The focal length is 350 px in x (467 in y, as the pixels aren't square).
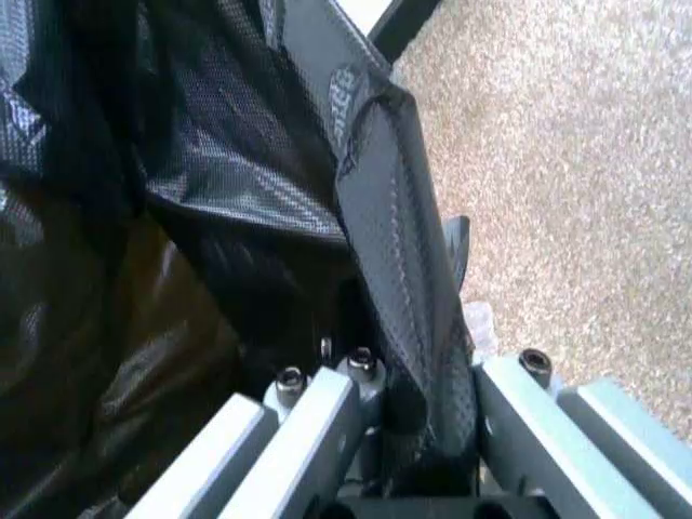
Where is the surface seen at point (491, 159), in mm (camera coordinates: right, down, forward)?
(148, -77, 347)

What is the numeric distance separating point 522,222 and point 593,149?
7.1 centimetres

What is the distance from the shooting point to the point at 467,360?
88 millimetres

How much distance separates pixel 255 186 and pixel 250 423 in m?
0.075

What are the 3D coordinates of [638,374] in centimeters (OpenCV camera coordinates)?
(21.8, 6.1, 25.4)

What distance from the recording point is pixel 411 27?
39.9 cm

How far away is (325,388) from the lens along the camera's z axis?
83 millimetres

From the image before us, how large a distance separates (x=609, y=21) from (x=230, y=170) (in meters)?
0.347

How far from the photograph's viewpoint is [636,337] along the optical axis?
25.9 cm

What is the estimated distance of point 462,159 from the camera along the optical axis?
0.363 meters

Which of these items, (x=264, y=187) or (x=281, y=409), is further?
(x=264, y=187)

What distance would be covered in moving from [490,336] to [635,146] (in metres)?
0.164

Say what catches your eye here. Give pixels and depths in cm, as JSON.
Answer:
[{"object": "bag", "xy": [406, 324], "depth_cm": 8.2}]

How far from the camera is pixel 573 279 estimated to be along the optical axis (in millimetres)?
293

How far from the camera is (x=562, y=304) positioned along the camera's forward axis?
29.5 centimetres

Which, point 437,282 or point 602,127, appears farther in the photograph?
point 602,127

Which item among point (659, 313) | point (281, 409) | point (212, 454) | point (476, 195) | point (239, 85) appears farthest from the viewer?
point (476, 195)

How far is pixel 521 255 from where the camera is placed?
1.051 feet
